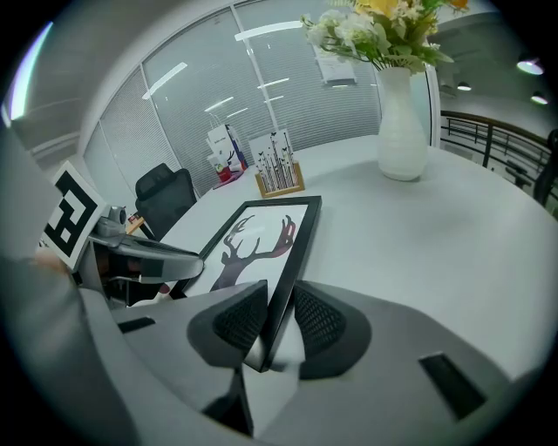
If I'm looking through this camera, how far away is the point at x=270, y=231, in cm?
Approximately 16.0 cm
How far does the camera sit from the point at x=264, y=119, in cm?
Approximately 104.3 cm
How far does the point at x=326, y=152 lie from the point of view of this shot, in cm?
Approximately 51.8 cm
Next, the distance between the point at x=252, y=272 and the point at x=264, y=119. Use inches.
Approximately 52.7 in
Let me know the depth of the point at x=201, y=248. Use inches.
Approximately 8.5 in
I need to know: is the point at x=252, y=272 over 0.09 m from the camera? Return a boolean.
True
